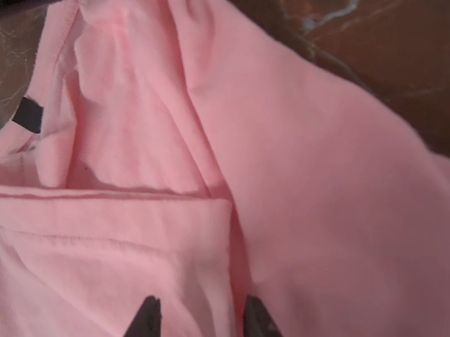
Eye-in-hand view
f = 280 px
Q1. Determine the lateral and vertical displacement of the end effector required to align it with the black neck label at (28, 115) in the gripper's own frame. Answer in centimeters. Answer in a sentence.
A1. Go 10.0 cm to the left and 2.7 cm up.

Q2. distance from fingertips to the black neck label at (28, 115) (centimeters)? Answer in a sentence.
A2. That's about 14.5 cm.

